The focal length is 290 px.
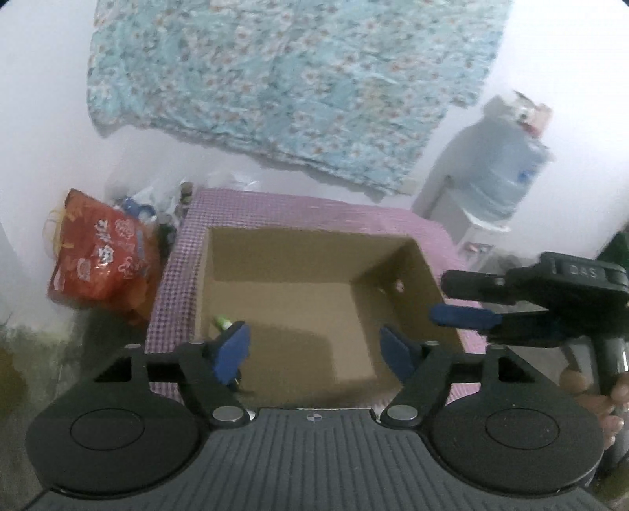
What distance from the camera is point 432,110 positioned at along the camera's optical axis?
905 mm

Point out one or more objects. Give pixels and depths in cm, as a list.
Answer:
- box (416, 275): 42.6 cm

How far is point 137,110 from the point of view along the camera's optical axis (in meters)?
0.761

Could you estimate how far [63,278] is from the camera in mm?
495

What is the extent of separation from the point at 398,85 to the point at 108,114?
97.1 cm

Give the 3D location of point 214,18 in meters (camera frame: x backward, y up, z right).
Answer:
(-0.595, 0.679, -0.287)

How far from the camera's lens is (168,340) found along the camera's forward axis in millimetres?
347

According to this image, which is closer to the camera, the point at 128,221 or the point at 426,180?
the point at 128,221

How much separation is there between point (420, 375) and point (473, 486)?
0.142 feet

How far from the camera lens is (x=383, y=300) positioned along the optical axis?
482mm

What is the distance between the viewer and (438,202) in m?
1.218

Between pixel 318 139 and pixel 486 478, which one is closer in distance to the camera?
pixel 486 478

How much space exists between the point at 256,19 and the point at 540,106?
1044 mm

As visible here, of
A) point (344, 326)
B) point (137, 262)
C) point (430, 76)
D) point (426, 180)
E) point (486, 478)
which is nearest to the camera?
point (486, 478)

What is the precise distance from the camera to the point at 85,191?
742 millimetres

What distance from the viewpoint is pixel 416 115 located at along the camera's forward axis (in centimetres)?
92.0

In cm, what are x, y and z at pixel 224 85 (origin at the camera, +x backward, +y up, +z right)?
(-76.6, 52.9, -27.9)

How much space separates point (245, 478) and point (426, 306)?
0.396 metres
